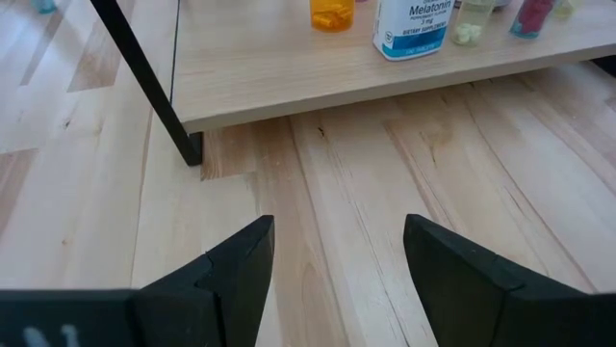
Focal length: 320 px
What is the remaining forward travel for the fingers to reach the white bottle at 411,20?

14.5 cm.

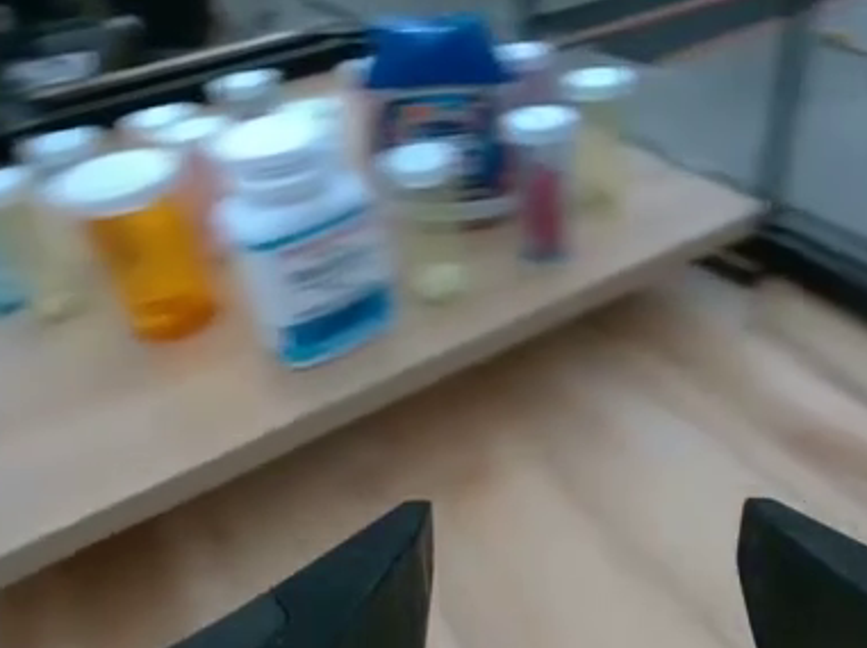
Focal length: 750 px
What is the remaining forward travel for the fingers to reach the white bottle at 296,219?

16.3 cm.

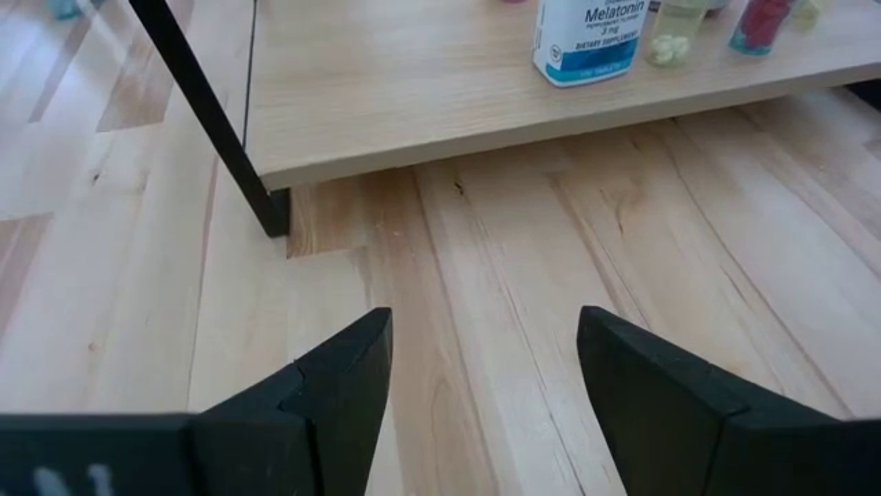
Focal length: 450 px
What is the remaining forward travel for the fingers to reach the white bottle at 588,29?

14.5 cm.

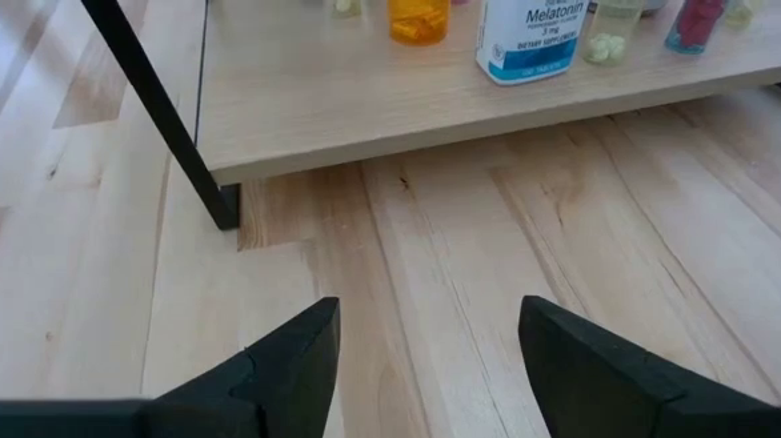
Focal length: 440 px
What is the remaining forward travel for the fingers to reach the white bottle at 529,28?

14.4 cm.

